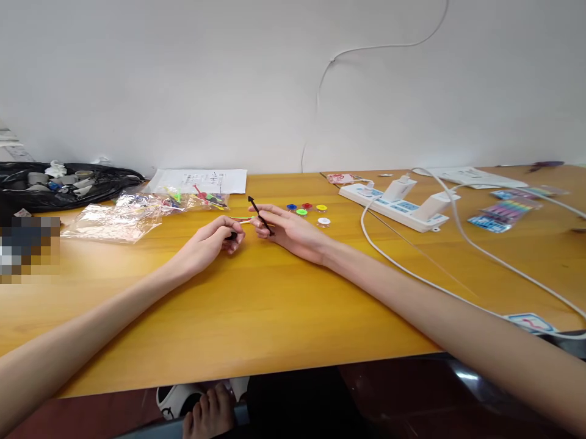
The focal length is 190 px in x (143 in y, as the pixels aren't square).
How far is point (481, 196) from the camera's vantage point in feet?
2.176

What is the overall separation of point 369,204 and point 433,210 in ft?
0.348

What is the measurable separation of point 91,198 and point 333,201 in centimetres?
58.6

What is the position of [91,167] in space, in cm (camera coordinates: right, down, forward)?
(-55.5, -19.3, 42.2)

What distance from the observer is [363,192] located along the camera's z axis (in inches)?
20.05

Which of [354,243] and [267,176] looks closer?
[354,243]

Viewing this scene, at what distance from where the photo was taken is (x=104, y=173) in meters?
0.404

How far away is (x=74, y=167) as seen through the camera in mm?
412

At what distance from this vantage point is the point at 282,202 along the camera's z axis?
0.476 m

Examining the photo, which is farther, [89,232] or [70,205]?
[70,205]

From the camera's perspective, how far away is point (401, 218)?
1.491 feet

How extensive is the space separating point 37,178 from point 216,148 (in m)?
0.494

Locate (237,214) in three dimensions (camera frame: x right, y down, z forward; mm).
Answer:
(-125, -15, 415)

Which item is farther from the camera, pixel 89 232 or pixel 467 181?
pixel 467 181

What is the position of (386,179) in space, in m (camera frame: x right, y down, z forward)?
(0.294, -0.177, 0.720)

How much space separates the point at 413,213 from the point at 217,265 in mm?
404

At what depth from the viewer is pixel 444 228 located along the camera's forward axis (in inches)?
18.06

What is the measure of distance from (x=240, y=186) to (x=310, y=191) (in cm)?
19.5

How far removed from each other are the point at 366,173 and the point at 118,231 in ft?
2.387

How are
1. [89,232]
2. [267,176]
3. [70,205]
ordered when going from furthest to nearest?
[267,176], [70,205], [89,232]

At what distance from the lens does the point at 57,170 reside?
0.393m

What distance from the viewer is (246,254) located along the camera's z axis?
309 millimetres

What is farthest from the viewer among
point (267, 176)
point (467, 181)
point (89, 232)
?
point (467, 181)
